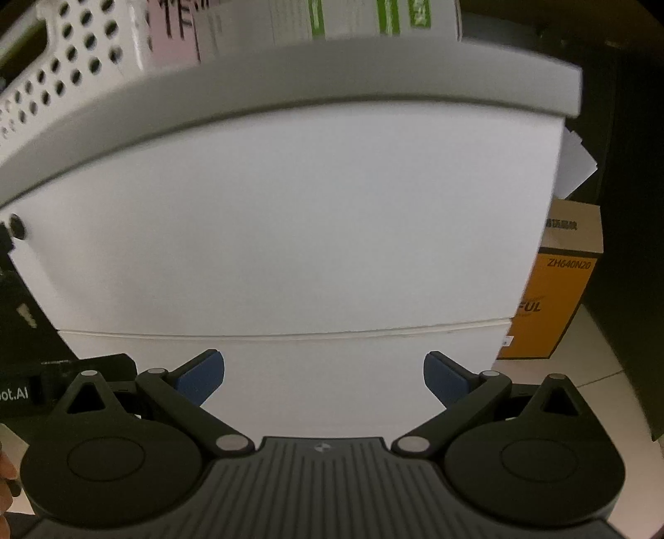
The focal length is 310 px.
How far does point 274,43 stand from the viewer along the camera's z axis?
0.131m

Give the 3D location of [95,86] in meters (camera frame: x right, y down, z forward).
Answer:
(-0.106, -0.089, 0.091)

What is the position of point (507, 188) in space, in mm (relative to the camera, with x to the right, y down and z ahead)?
(82, -41, 116)

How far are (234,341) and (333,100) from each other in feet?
0.486

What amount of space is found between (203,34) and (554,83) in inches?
7.07

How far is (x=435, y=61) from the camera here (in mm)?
82

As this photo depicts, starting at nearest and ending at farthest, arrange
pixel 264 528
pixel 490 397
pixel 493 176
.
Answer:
pixel 264 528, pixel 490 397, pixel 493 176

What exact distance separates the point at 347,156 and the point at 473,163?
5.2 centimetres

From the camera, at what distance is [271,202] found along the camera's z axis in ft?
0.411

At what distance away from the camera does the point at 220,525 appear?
35mm

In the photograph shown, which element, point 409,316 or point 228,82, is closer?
point 228,82

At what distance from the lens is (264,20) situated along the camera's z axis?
122 millimetres

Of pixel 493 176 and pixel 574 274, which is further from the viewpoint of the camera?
pixel 574 274

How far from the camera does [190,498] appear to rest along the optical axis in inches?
1.57

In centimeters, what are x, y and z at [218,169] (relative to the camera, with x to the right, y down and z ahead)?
(-4.3, -4.5, 11.5)

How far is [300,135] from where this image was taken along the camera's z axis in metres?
0.106

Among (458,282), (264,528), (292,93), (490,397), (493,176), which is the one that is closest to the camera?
(264,528)

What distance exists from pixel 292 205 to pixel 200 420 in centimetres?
9.2

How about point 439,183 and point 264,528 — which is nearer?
point 264,528

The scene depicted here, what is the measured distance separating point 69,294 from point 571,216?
69.9 cm

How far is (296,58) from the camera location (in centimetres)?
8.4

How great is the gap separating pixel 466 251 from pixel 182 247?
139 millimetres

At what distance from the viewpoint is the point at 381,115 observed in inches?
3.94
